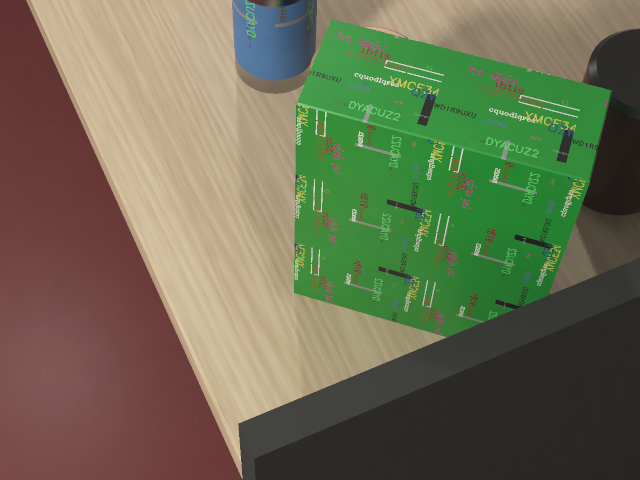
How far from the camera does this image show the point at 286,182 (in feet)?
2.75

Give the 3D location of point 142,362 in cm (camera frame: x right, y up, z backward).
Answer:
(-21.7, -15.0, -151.4)

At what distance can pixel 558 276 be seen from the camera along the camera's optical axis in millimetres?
804

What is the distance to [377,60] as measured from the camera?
64.3 centimetres

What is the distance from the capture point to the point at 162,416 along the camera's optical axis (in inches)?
58.14

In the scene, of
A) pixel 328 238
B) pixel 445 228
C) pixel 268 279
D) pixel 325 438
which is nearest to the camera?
pixel 325 438

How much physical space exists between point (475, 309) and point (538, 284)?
0.06 metres

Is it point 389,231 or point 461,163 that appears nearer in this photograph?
point 461,163

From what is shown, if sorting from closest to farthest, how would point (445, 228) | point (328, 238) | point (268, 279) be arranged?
point (445, 228) → point (328, 238) → point (268, 279)

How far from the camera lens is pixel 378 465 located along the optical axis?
68.5 cm

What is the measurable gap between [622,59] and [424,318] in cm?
20.0

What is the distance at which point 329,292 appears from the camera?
0.78 metres

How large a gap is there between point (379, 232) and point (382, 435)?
0.392 ft

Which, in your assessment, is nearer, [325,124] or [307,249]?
[325,124]

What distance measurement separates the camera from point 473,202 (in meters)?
0.65

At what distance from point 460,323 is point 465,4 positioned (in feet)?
0.94

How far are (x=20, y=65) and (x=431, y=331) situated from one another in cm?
113.8

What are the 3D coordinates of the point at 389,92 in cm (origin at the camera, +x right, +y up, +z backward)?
(3.6, 7.5, -63.2)

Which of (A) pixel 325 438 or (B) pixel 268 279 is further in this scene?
(B) pixel 268 279

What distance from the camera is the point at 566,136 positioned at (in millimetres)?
619

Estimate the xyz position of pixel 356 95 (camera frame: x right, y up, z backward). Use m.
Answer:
(0.019, 0.074, -0.630)

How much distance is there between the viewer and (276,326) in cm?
78.0

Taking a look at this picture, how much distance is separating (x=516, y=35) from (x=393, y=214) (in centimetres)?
28.8
